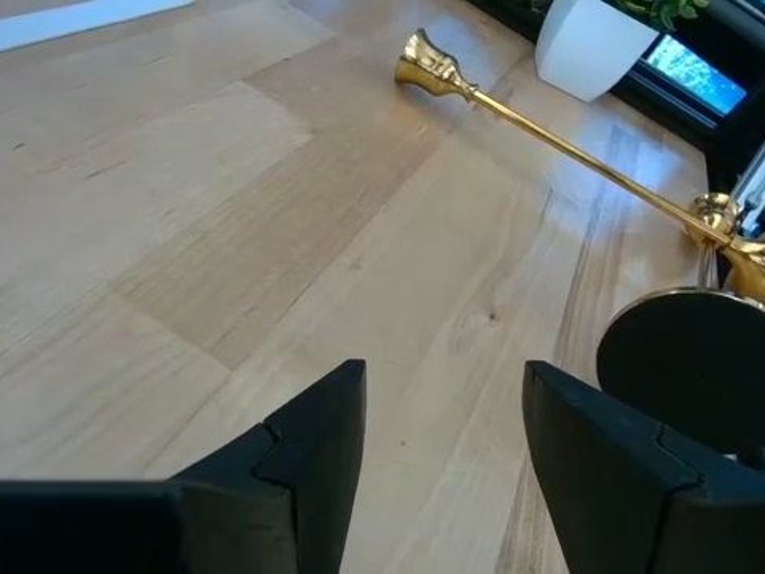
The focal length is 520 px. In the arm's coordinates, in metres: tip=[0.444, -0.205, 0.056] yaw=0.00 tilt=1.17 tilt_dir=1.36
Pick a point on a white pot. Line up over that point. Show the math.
White pot: pixel (593, 42)
Going straight down, the gripper lands at: (346, 483)
Offset right in the image ~ 0.146 m
Offset up in the image ~ 0.337 m
Image right, in the arm's axes = (cos(yaw), sin(yaw)) = (cos(0.00), sin(0.00)) = (1.000, 0.000)
Image up, in the arm's axes = (-sin(yaw), cos(yaw)) = (0.000, 1.000)
Move = offset right * image right + offset up * image up = 0.146 * (1.000, 0.000) + 0.337 * (0.000, 1.000) = (0.146, 0.337) m
Goal = tip + move = (0.444, -0.205) + (0.146, 0.337) = (0.590, 0.132) m
Length of the move = sqrt(0.146**2 + 0.337**2) = 0.367 m
Lined up to begin with (within 0.02 m)? 0.367 >= 0.02, so no
